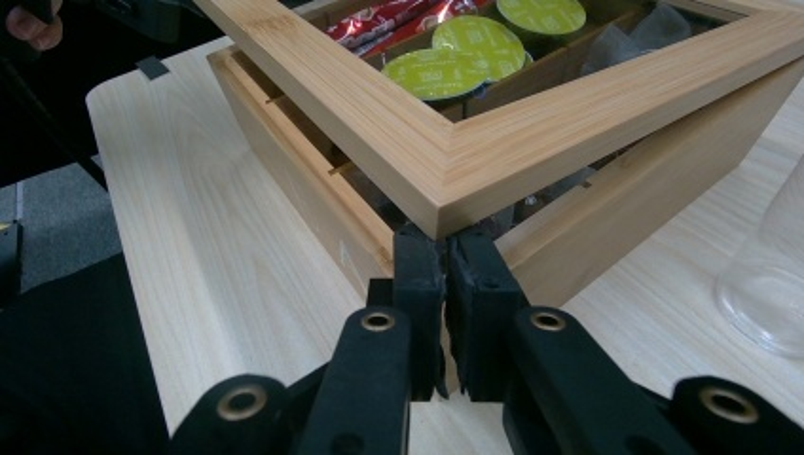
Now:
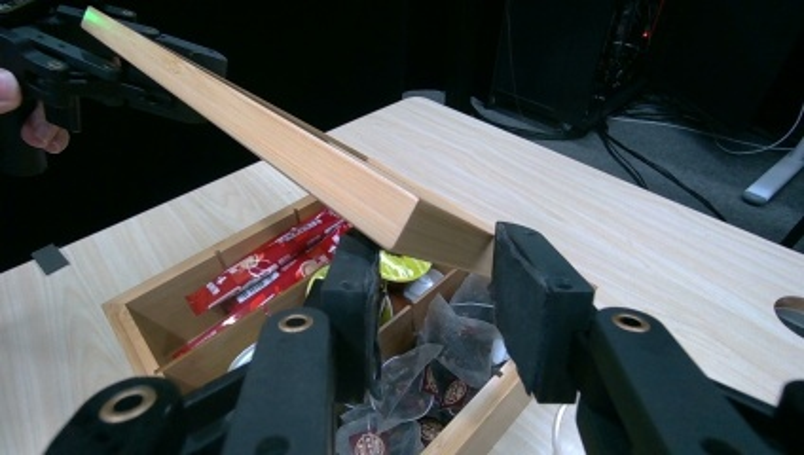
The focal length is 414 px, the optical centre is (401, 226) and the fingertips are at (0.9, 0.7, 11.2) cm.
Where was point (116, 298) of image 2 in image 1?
[220, 52]
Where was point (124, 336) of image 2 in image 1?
[231, 77]
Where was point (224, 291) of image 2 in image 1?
[337, 39]
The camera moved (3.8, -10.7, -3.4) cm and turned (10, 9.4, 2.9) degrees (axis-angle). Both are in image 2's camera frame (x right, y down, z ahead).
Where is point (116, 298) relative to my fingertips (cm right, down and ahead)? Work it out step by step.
In image 1: (220, 52)
Lens distortion: small
Without the rotation = (220, 52) rotated by (-10, -9.4, -2.9) degrees = (138, 132)
Shift in y = 132 − 298 = -166 px
Pixels from centre = 132 − 226 = -94 px
Depth = (focal length × move down − pixels from centre × move ahead) ÷ shift = (414 × (-10.7) − (-94) × (-3.4)) ÷ (-166) = (-4429.8 − 319.6) ÷ (-166) = -4749.4 ÷ (-166) = 28.6 cm
Right of the camera ≈ -19.9 cm
Down from the camera ≈ 5.0 cm
Offset = (right, down, depth) − fingertips = (-19.9, 5.0, 28.6) − (0.9, 0.7, 11.2) = (-20.8, 4.3, 17.4) cm
Would closing now pinch that exact spot? no
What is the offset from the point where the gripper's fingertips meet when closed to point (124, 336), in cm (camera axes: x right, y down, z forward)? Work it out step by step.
In image 1: (231, 77)
Lens distortion: small
Without the rotation = (231, 77) rotated by (-10, -9.4, -2.9) degrees = (149, 156)
Shift in y = 156 − 336 = -180 px
Pixels from centre = 156 − 226 = -70 px
Depth = (focal length × move down − pixels from centre × move ahead) ÷ shift = (414 × (-10.7) − (-70) × (-3.4)) ÷ (-180) = (-4429.8 − 238) ÷ (-180) = -4667.8 ÷ (-180) = 25.9 cm
Right of the camera ≈ -17.5 cm
Down from the camera ≈ 7.0 cm
Offset = (right, down, depth) − fingertips = (-17.5, 7.0, 25.9) − (0.9, 0.7, 11.2) = (-18.4, 6.3, 14.7) cm
Would closing now pinch that exact spot? no
